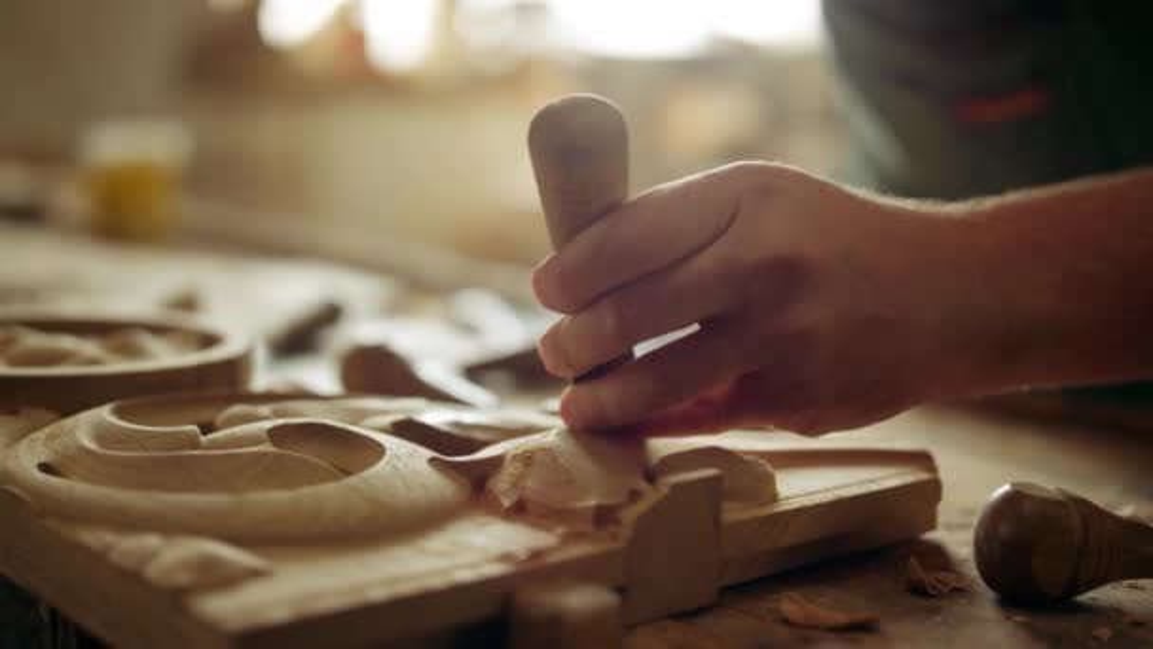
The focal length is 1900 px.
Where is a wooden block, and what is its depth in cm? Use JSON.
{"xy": [676, 549], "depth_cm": 59.9}
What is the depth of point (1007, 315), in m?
0.646
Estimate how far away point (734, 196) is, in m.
0.639
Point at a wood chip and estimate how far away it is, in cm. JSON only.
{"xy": [823, 615], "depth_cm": 60.0}
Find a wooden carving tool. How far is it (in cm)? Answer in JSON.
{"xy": [579, 171], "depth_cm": 62.3}
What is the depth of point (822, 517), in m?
0.646
